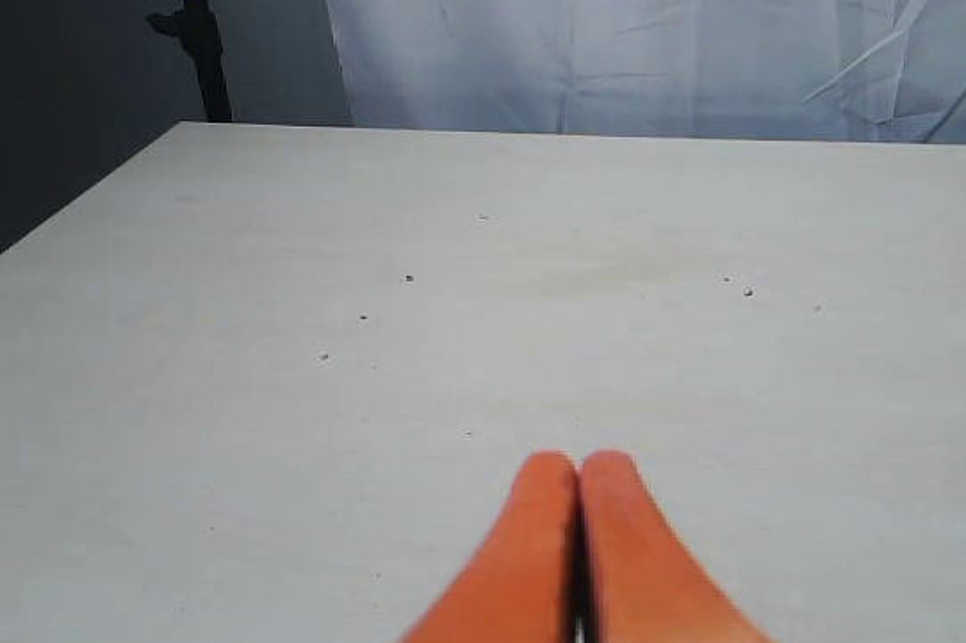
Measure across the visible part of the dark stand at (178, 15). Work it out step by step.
True size ≈ 4.8 cm
Endpoints: (149, 22), (210, 8)
Size in the image = √((210 - 149)² + (22 - 8)²) = 63 px
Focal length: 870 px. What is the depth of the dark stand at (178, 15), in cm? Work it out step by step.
Depth = focal length · true size / size in the image = 870 · 4.8 / 63 = 66.3 cm
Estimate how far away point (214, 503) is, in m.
0.37
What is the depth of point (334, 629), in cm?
31.3
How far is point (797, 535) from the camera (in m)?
0.34
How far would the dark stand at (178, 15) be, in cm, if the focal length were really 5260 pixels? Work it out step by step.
Depth = focal length · true size / size in the image = 5260 · 4.8 / 63 = 400.8 cm
